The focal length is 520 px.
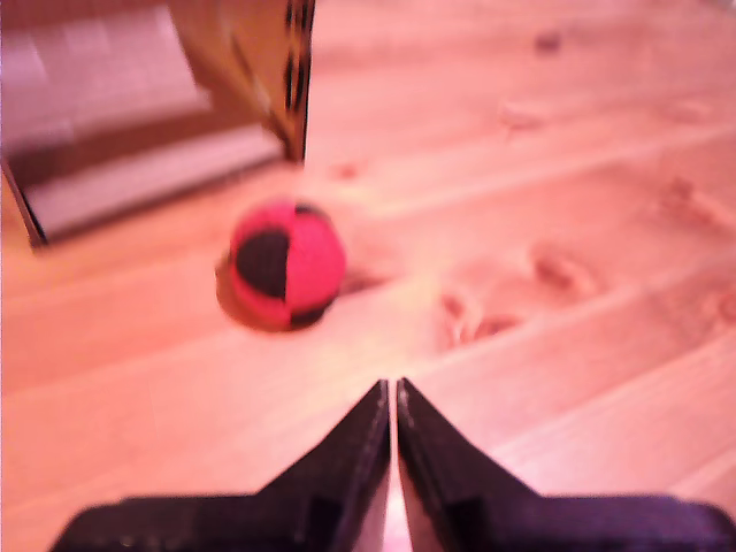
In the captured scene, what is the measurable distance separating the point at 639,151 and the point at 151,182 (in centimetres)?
33.4

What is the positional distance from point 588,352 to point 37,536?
24.4cm

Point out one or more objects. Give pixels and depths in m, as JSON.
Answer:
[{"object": "knotty pine counter", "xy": [575, 229], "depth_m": 0.319}]

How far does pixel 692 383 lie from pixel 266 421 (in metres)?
0.209

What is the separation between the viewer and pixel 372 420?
103 millimetres

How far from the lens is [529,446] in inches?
8.89

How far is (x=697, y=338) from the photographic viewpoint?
10.99 inches

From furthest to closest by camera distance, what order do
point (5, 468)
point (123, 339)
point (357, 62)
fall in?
point (357, 62)
point (123, 339)
point (5, 468)

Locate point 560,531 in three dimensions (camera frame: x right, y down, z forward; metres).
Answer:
(0.020, 0.026, 0.054)

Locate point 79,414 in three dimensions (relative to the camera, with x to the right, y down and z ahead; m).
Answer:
(-0.114, 0.052, 0.203)

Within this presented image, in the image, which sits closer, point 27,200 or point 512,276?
point 27,200

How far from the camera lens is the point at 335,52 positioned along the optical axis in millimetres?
400

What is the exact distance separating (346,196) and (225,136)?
0.246 ft

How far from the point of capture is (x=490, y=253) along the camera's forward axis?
0.966 feet

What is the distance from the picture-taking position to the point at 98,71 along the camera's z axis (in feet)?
0.862

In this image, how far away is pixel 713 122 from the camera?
16.87 inches

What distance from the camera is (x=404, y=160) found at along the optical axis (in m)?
0.334

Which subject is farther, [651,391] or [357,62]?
[357,62]
